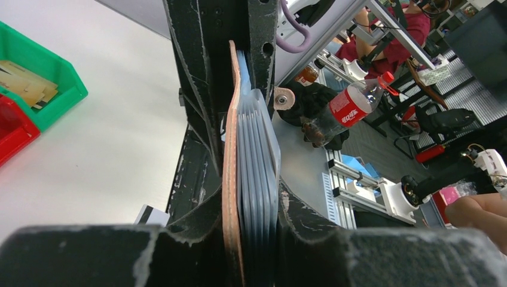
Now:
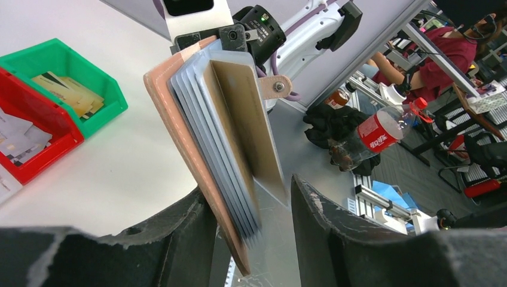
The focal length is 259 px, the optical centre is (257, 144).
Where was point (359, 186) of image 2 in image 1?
[331, 161]
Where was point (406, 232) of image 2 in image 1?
[374, 200]
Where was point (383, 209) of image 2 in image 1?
[354, 180]
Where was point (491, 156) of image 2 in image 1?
[437, 124]
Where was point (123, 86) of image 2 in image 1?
[80, 70]
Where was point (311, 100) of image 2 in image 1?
[281, 78]
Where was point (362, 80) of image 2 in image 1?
[327, 56]
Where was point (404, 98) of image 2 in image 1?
[366, 73]
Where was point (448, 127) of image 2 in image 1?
[401, 99]
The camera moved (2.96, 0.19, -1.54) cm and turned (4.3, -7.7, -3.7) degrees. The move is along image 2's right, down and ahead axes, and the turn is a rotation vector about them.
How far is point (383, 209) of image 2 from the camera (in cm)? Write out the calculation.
In image 1: (354, 180)
Lens distortion: small
With the camera's turn undone = (354, 180) rotated by (-4.3, 7.7, 3.7) degrees = (394, 211)
Disparity in x = 394 − 383 = 11 px
Pixels from centre = 394 − 257 = 137 px
Depth = (focal length × move right − pixels from centre × move ahead) ÷ disparity = (259 × 2.96 − 137 × (-1.54)) ÷ 11 = (766.64 − (-210.98)) ÷ 11 = 977.62 ÷ 11 = 88.9 cm
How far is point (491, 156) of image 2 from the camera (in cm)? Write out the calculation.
In image 1: (437, 124)
Lens distortion: small
With the camera's turn undone = (437, 124) rotated by (-4.3, 7.7, 3.7) degrees = (494, 156)
Disparity in x = 494 − 491 = 3 px, too small to triangulate
Depth by eye ≈ 324.6 cm
